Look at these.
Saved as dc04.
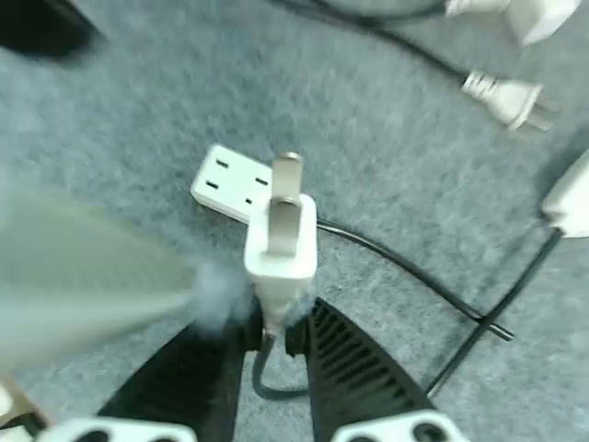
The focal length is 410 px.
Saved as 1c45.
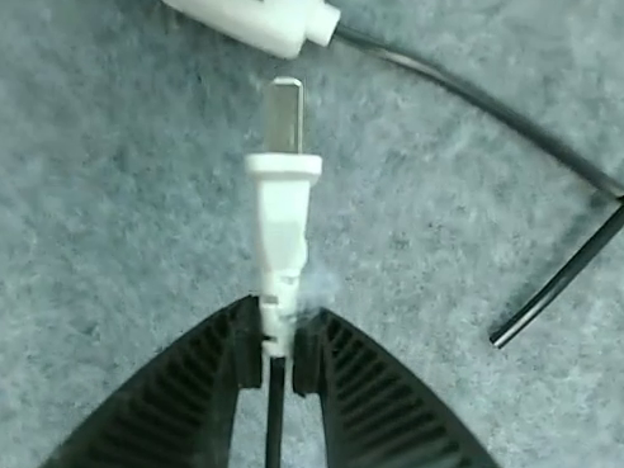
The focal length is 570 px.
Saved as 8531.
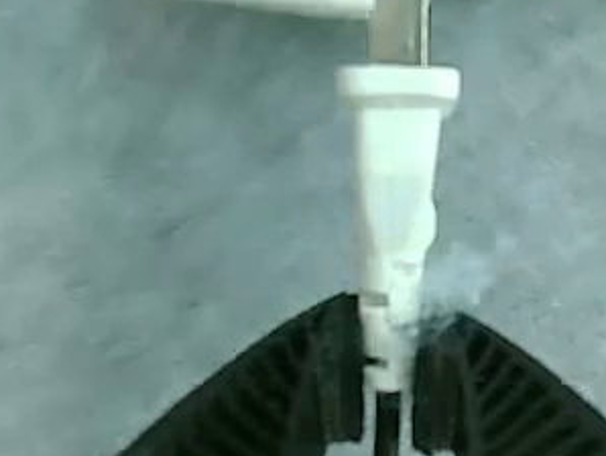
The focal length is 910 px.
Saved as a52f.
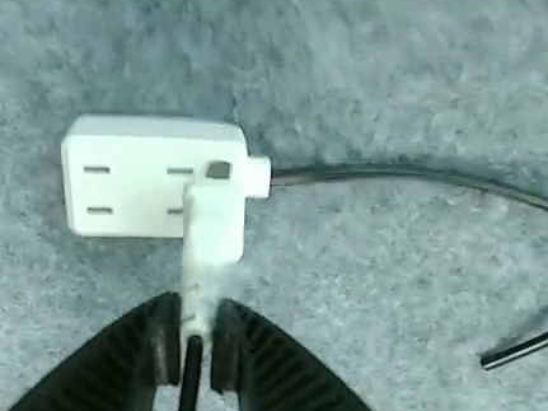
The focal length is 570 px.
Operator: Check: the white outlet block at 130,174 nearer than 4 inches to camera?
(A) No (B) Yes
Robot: (A)
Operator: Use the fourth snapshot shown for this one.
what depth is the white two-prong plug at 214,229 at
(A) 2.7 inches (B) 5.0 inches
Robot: (B)
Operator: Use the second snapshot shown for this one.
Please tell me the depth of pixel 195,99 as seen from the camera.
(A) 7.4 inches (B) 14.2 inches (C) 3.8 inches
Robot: (A)
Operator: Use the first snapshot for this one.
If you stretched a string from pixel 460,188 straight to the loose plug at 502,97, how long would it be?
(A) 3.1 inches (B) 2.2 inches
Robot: (B)
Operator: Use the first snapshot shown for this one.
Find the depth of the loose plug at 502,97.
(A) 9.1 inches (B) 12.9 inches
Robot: (A)
